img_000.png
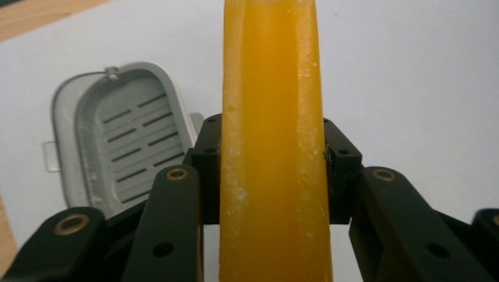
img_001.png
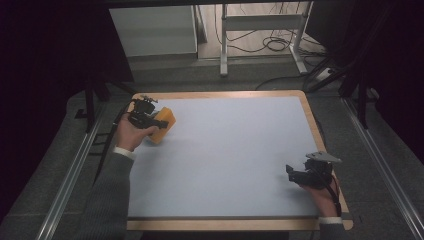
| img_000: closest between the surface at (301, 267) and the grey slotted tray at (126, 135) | the surface at (301, 267) |
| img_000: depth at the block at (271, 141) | 79mm |
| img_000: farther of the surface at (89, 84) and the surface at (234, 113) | the surface at (89, 84) |
